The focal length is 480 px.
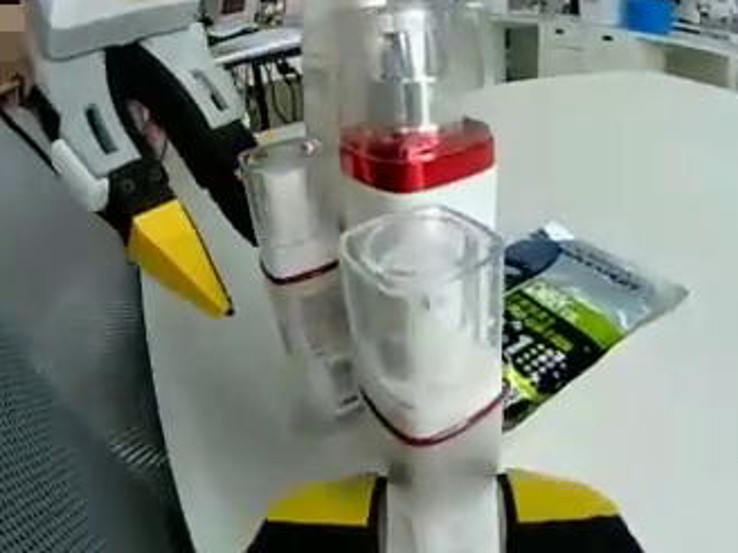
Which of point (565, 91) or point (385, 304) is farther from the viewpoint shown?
point (565, 91)

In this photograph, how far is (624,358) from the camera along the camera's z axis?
8.25 inches

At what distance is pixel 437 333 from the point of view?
0.089 meters

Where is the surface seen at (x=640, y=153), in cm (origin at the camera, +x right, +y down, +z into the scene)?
(29.5, -13.6, 44.8)

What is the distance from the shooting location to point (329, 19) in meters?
0.143

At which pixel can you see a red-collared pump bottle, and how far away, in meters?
(403, 153), 0.115 meters

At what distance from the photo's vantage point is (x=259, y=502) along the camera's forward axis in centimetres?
17.5

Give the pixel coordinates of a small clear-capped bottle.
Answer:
(291, 266)

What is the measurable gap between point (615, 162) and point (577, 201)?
0.116 m

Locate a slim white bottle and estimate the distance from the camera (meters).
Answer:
(421,336), 0.089 meters

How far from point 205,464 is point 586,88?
2.765 ft

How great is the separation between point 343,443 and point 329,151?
0.121 m

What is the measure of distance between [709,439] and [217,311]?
0.688 ft

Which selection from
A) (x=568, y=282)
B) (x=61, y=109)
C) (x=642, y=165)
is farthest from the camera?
(x=642, y=165)

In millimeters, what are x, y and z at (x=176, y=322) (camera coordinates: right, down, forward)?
(-126, 30, 290)

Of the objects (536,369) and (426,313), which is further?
(536,369)

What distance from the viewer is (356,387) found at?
19.8 cm

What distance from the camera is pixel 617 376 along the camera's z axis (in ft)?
0.658

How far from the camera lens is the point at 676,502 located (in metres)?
0.139

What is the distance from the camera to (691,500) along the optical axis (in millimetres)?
137
